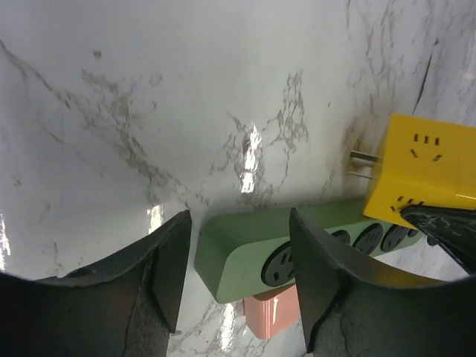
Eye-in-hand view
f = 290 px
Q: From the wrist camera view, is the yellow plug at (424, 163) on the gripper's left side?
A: No
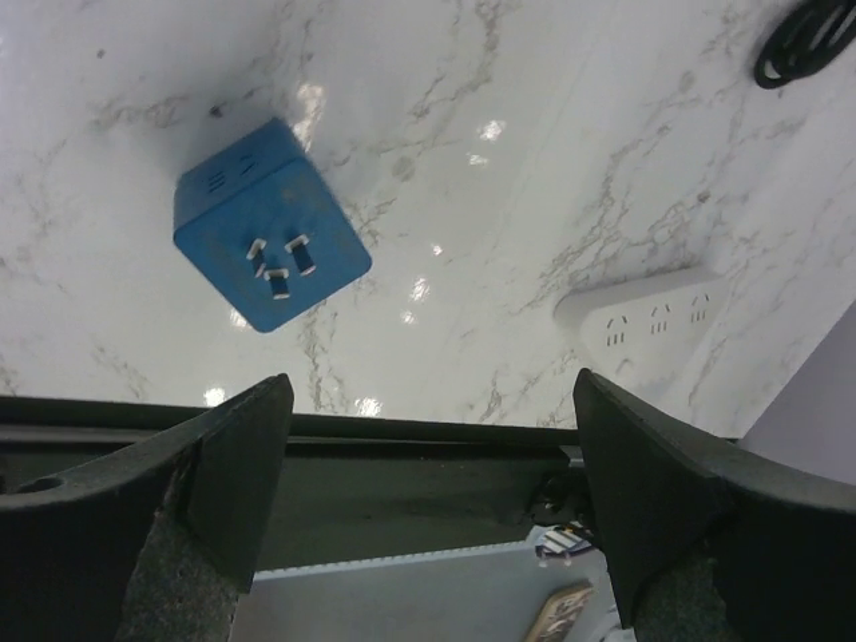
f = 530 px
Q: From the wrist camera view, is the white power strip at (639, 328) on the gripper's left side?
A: No
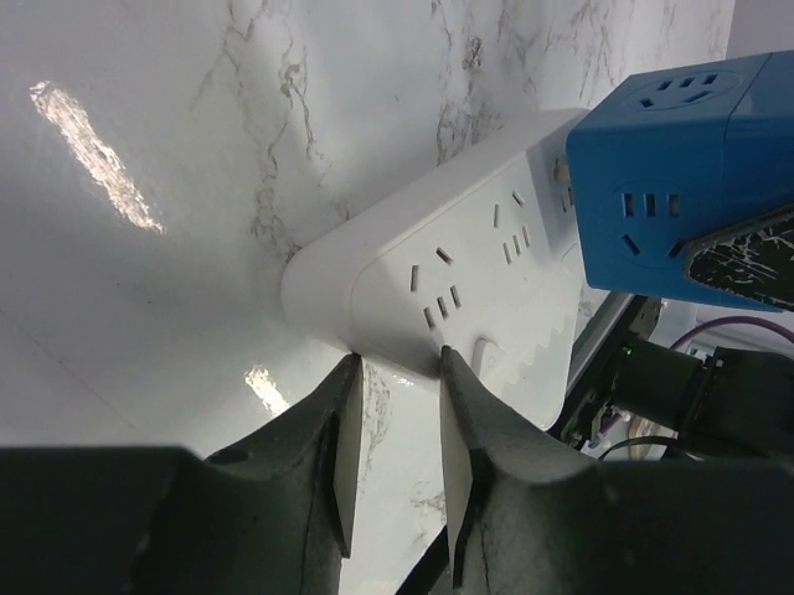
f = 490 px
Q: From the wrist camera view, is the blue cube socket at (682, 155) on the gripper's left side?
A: No
